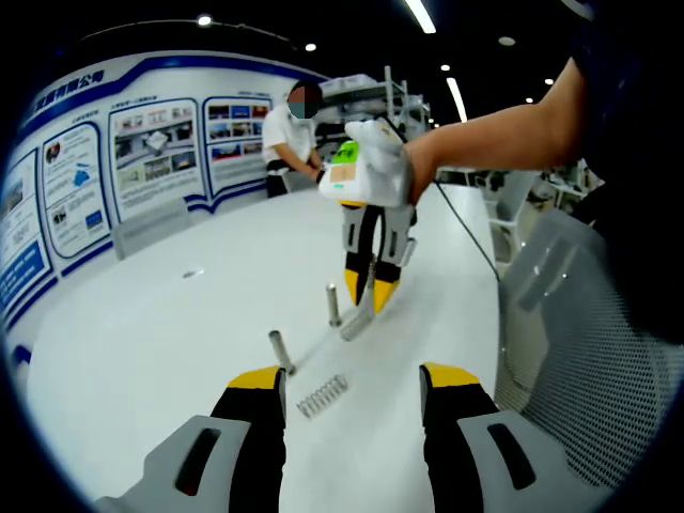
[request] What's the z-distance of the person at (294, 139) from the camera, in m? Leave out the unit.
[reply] 1.345
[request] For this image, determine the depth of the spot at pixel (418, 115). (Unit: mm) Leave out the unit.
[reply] 2662
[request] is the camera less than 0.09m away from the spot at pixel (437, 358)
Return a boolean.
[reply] False
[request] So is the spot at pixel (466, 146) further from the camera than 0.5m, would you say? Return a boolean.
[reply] False
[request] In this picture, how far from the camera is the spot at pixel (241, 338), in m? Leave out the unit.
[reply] 0.264
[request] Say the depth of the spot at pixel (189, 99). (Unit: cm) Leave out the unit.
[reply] 134.0
